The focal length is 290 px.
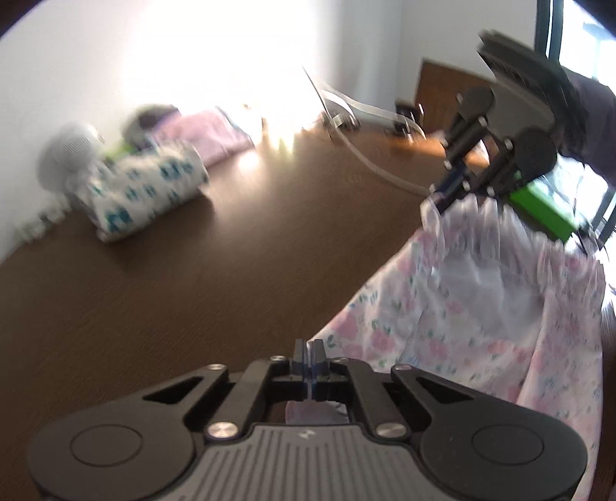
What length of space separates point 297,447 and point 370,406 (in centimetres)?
2.4

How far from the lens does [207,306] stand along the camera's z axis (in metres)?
0.232

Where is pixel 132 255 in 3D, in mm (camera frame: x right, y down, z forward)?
(-199, -30, 276)

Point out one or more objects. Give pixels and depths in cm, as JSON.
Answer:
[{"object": "folded pink cloth", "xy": [208, 135], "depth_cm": 43.1}, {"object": "green box", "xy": [539, 208], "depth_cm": 35.0}, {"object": "pink-and-white floral garment", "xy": [481, 301], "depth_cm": 22.6}, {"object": "dark wooden table", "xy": [193, 278], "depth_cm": 25.4}]

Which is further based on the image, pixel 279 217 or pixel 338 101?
pixel 338 101

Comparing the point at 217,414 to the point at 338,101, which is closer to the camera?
the point at 217,414

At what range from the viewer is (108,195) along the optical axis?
0.872ft

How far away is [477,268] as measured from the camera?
25.4 cm

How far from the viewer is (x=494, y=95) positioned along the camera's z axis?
204mm

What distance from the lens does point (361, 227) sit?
0.305 metres

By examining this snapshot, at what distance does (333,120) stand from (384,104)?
811 millimetres

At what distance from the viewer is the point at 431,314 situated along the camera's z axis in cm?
21.5

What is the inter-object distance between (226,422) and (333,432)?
0.085 ft

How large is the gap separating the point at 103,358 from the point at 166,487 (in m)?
0.213

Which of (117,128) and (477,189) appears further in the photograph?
(117,128)

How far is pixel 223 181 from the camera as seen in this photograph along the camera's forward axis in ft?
1.252

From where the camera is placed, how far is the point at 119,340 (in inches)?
8.06

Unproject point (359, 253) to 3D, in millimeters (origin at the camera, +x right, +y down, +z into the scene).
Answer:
(43, -28, 275)
